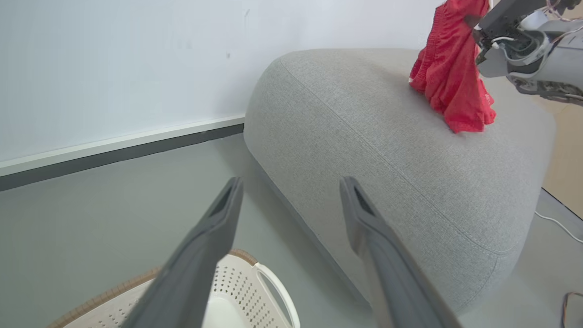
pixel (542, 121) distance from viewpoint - 64.8 cm
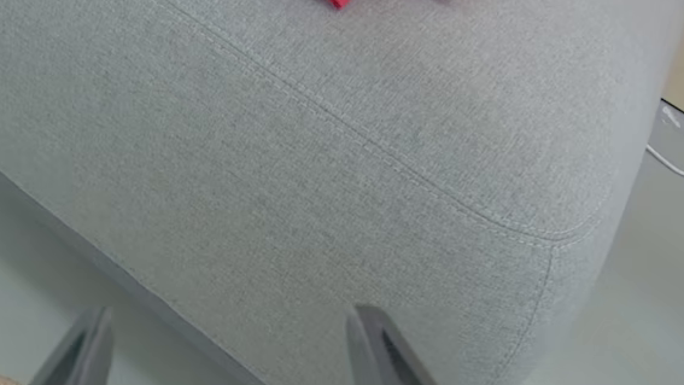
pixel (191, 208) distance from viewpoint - 39.3 cm
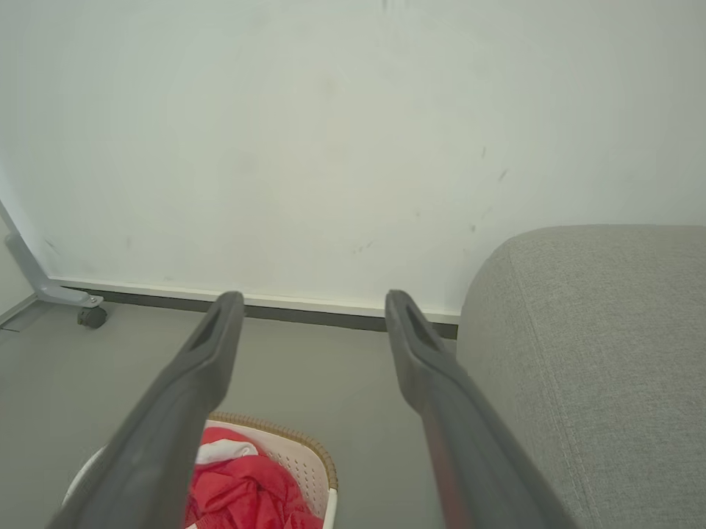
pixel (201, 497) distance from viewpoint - 39.6 cm
